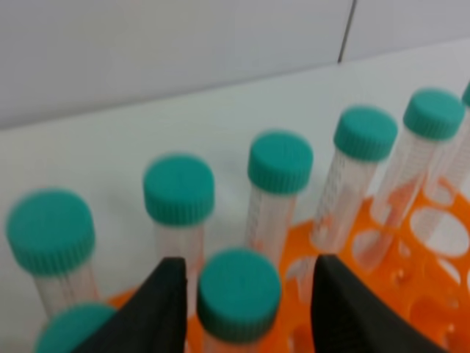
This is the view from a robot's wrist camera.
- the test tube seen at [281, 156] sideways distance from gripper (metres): right by 0.01
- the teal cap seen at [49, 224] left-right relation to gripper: left
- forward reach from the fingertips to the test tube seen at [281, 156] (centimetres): 4
